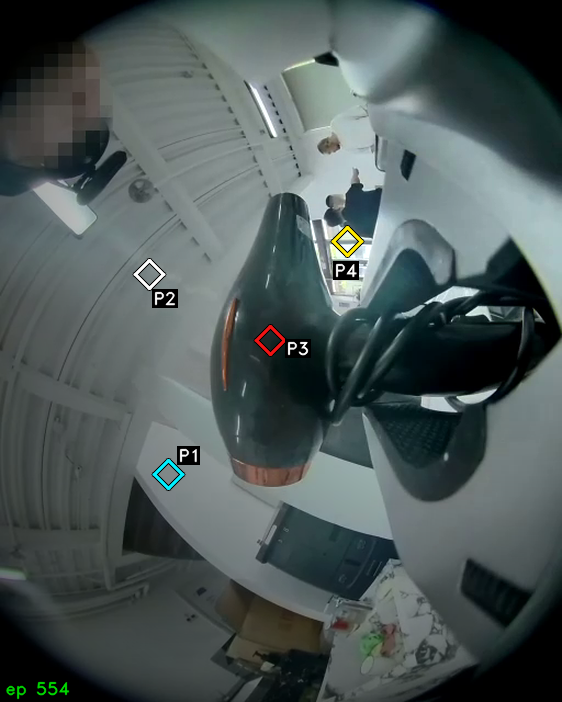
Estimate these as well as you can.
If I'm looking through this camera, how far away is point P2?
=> Approximately 120.3 cm.
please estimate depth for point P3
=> Approximately 7.2 cm.
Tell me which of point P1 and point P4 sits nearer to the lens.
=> Point P1.
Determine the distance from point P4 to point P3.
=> Approximately 625.4 cm.
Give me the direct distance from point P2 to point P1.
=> Approximately 190.9 cm.
